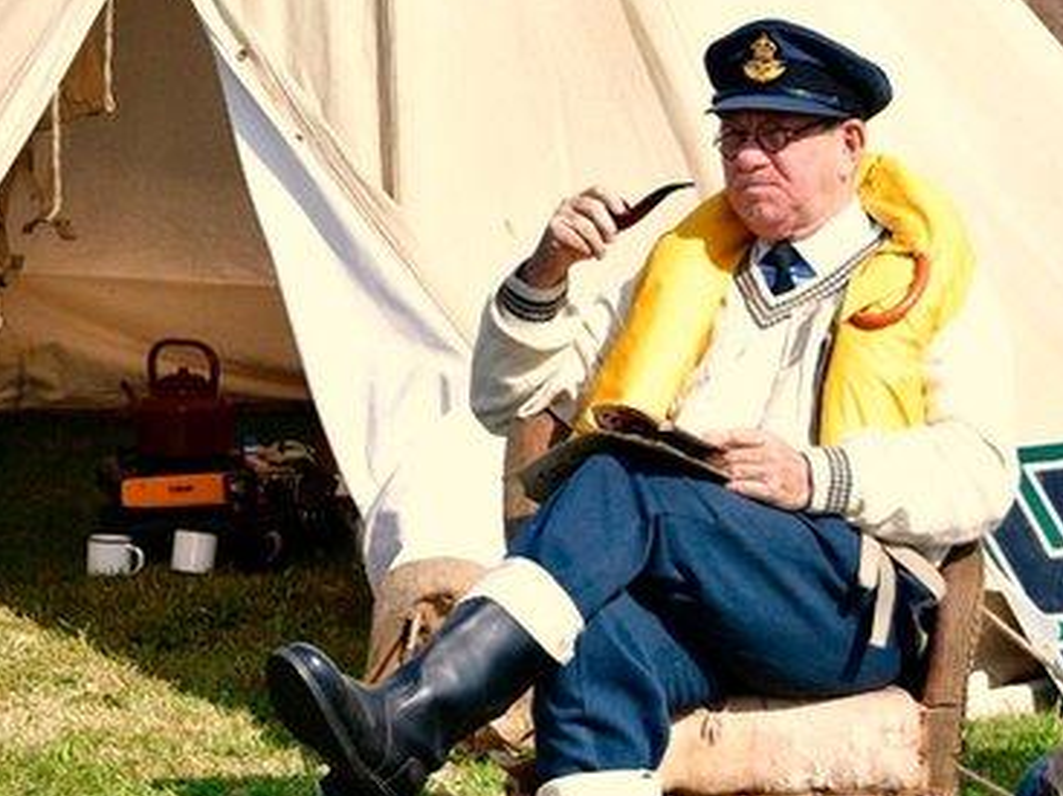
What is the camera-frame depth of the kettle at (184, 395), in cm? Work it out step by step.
Edges: (182, 337), (182, 467)
Physical span across the line of sight ≈ 31.2 cm
Span in pixels = 467 - 337 = 130 px
Focal length ≈ 3640 px
Distance from the camera = focal length × physical span / span in pixels = 3640 × 31.2 / 130 = 873.6 cm
